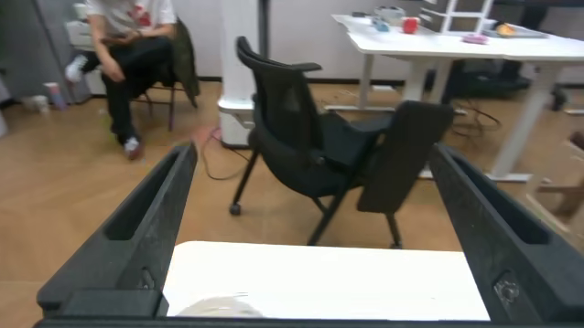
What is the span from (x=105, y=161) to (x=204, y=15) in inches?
68.29

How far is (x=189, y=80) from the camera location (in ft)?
7.040

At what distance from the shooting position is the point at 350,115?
2404 millimetres

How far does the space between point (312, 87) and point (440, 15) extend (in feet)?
4.996

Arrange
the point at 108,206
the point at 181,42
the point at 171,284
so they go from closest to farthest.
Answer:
the point at 171,284
the point at 108,206
the point at 181,42

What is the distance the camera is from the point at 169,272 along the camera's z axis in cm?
31.0

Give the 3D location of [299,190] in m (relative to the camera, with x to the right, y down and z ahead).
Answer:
(0.024, 0.081, 0.912)

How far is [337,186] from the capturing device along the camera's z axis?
86.6 centimetres

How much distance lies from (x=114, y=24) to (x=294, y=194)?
145.9cm

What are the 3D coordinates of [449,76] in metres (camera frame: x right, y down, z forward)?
(1.423, -0.792, 2.666)

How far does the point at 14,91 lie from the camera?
2359 millimetres

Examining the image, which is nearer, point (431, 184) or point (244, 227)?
point (244, 227)

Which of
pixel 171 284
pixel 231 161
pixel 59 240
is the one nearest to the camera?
pixel 171 284

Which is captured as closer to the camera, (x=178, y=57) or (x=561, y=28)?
(x=178, y=57)

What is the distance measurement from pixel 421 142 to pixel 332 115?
1.817ft

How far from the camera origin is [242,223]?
1361 mm

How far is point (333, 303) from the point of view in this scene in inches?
11.20

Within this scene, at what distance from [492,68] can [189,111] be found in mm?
2833

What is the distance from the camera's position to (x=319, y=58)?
2.957 metres

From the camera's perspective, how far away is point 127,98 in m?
1.691

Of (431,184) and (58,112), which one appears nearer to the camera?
(431,184)

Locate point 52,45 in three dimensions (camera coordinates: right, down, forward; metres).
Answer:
(-1.811, -0.901, 2.181)

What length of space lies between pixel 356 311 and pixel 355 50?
297.2 centimetres
